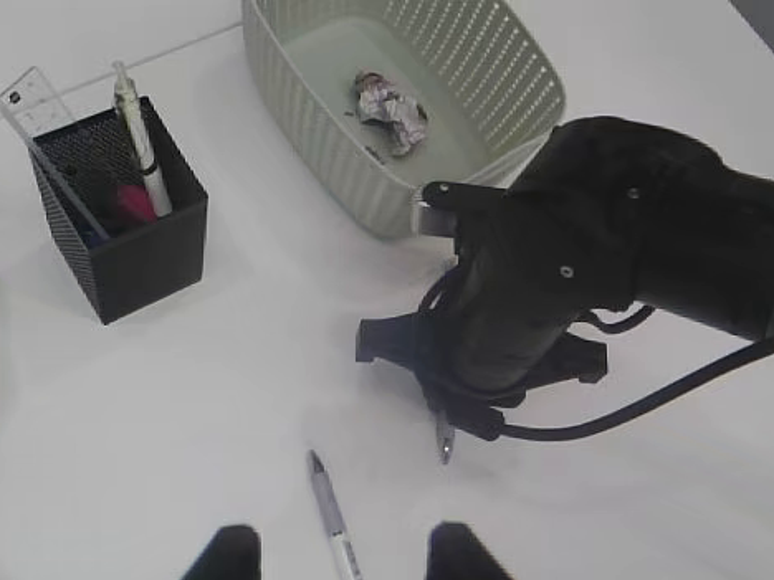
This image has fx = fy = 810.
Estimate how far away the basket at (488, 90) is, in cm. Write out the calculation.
Actual size ≈ 19.0 cm
Opposite edges: (277, 118), (558, 118)
Size in the image = 558 − 277 = 281 px
Distance = focal length × actual size ÷ size in the image = 810 × 19.0 ÷ 281 = 54.8 cm
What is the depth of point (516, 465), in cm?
54.5
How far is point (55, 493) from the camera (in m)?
0.484
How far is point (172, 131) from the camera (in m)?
0.579
